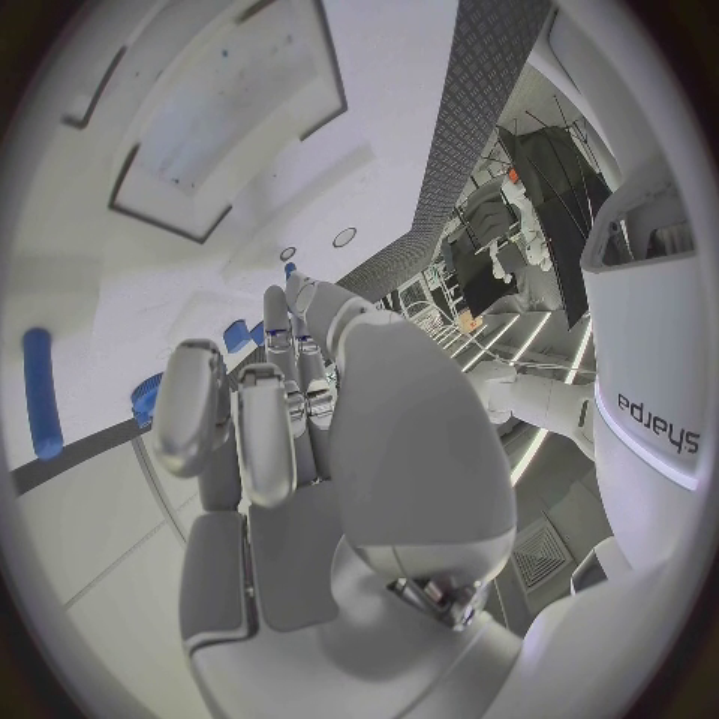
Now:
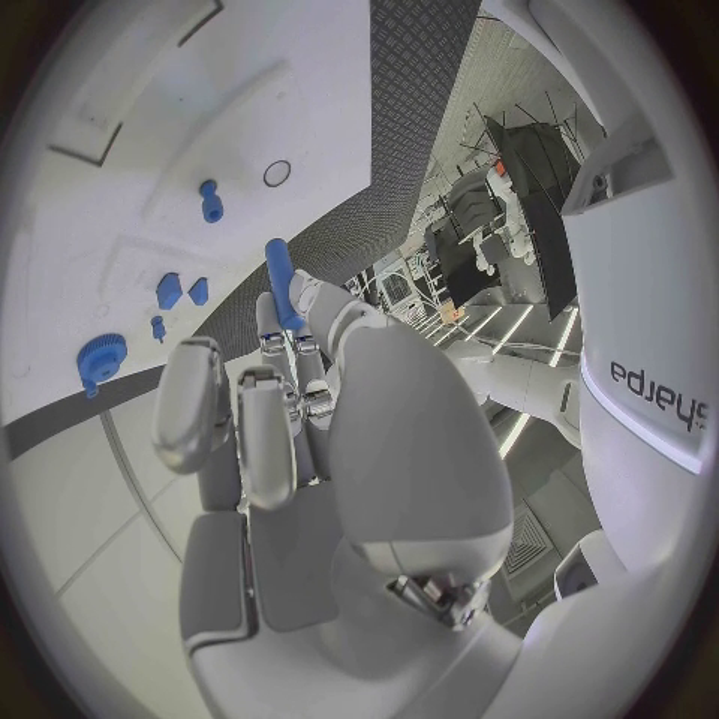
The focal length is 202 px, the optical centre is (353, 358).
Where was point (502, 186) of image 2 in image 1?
[516, 193]
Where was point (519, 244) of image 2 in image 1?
[535, 251]
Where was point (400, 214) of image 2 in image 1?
[429, 242]
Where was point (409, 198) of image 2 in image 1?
[439, 227]
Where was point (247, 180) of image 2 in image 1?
[320, 245]
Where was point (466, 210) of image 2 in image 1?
[482, 221]
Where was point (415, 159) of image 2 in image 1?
[450, 199]
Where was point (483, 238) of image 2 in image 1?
[498, 247]
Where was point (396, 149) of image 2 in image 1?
[436, 200]
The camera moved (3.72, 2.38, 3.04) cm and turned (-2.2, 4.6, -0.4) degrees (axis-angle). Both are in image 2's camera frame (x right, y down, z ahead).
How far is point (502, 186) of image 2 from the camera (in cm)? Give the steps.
Same point in image 1: (516, 193)
Lens distortion: too large to triangulate
Depth by eye ~ 145.5 cm
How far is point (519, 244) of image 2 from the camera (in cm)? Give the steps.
Same point in image 1: (535, 251)
Lens distortion: too large to triangulate
Depth by eye ~ 179.9 cm
